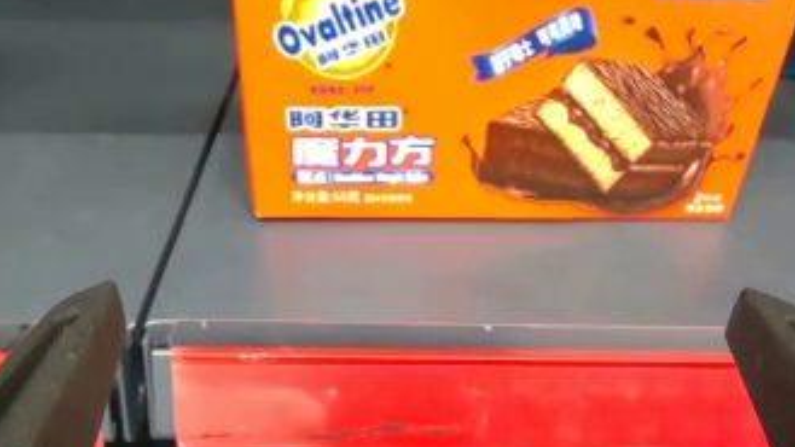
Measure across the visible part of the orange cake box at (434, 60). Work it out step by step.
True span ≈ 17.1 cm
Edge pixels: (240, 60), (781, 60)
Apparent span = 781 - 240 = 541 px
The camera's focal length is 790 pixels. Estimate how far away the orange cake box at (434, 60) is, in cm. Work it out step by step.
Distance = focal length · true span / apparent span = 790 · 17.1 / 541 = 25.0 cm
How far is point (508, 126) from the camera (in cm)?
25.8
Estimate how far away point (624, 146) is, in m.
0.266
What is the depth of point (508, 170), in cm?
26.9
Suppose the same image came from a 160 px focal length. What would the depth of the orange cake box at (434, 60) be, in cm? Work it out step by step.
Distance = focal length · true span / apparent span = 160 · 17.1 / 541 = 5.1 cm
